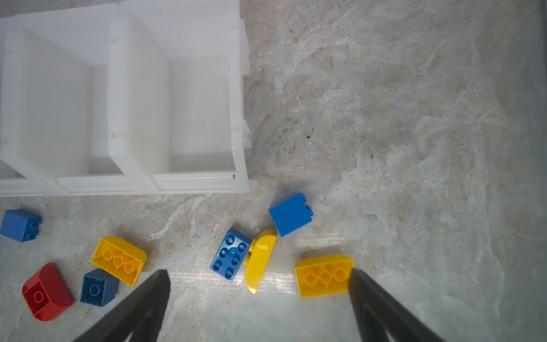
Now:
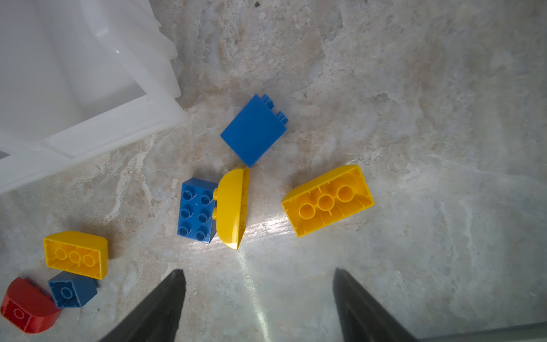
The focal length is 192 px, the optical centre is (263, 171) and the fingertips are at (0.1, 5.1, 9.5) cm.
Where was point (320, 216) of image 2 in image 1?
[319, 286]
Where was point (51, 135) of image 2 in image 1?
[157, 174]
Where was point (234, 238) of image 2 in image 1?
[256, 286]
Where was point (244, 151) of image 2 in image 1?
[281, 226]
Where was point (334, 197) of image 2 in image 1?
[332, 276]
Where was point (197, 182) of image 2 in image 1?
[235, 232]
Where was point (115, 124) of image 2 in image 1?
[204, 181]
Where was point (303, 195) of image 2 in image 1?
[311, 267]
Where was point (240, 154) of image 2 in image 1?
[278, 227]
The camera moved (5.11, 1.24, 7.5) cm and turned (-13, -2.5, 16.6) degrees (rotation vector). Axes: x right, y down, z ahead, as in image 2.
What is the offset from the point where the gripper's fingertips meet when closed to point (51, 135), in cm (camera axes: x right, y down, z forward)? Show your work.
In image 1: (157, 174)
Lens distortion: small
With the camera's turn undone = (157, 174) rotated by (13, 2.5, -16.6) degrees = (166, 160)
Shift in x = 166 - 51 = 115 px
Pixels from centre = 166 - 263 = -97 px
Depth = (focal length * move right - pixels from centre * move ahead) / shift = (192 * 5.11 - (-97) * 7.5) / 115 = (981.12 - (-727.5)) / 115 = 1708.62 / 115 = 14.9 cm
Right of the camera ~ -16.6 cm
Down from the camera ~ -2.6 cm
Offset = (right, down, depth) - fingertips = (-16.6, -2.6, 14.9) - (0.1, 5.1, 9.5) = (-16.7, -7.7, 5.4) cm
Between the fingers? no
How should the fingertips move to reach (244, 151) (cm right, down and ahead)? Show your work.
In image 1: (281, 226)
Lens distortion: small
With the camera's turn undone = (281, 226) rotated by (13, 2.5, -16.6) degrees = (297, 173)
Shift in x = 297 - 244 = 53 px
Pixels from centre = 297 - 263 = 34 px
Depth = (focal length * move right - pixels from centre * move ahead) / shift = (192 * 5.11 - 34 * 7.5) / 53 = (981.12 - 255) / 53 = 726.12 / 53 = 13.7 cm
Right of the camera = (x - centre x) * depth / focal length = (244 - 263) * 13.7 / 192 = -1.4 cm
Down from the camera = (y - centre y) * depth / focal length = (151 - 171) * 13.7 / 192 = -1.4 cm
Offset = (right, down, depth) - fingertips = (-1.4, -1.4, 13.7) - (0.1, 5.1, 9.5) = (-1.5, -6.5, 4.2) cm
Between the fingers? no
